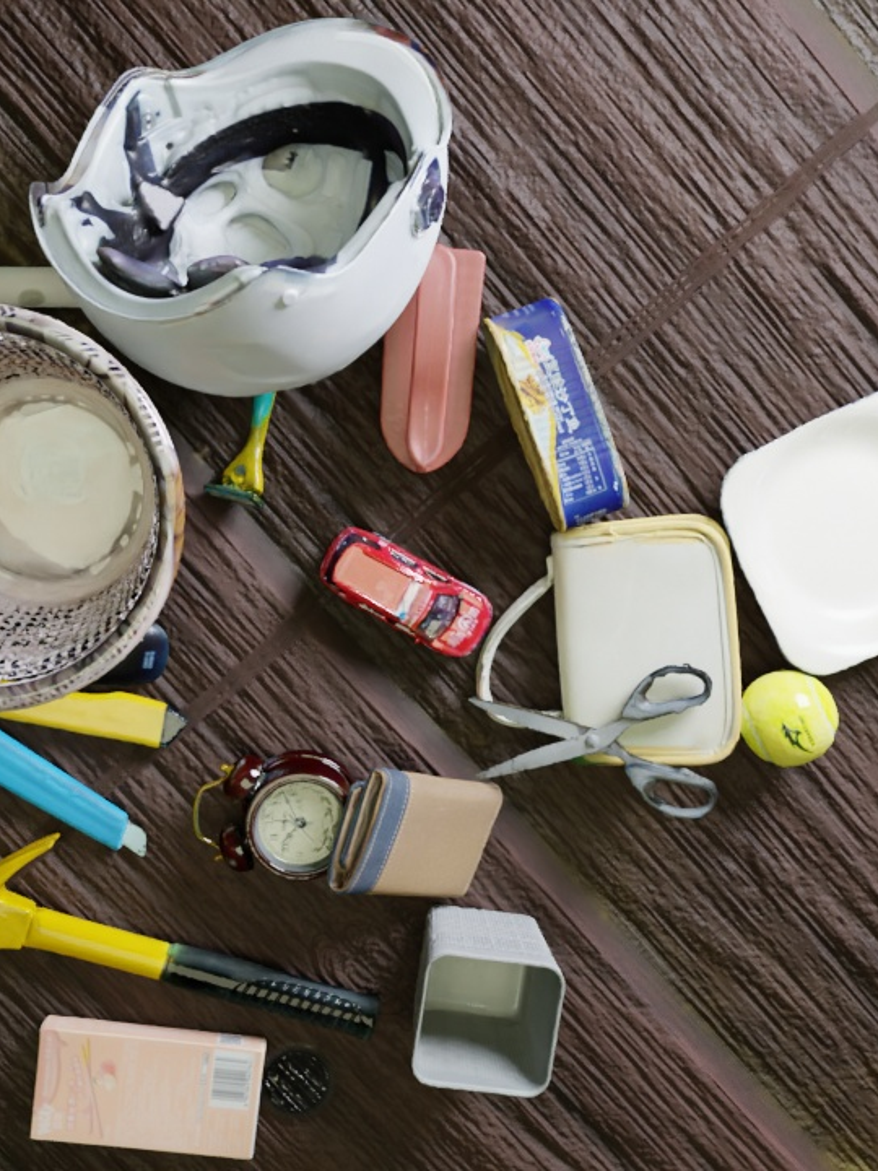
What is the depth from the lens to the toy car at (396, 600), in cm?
100.1
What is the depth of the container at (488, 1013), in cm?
100.4
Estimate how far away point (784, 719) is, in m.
0.978
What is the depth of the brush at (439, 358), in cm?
96.7
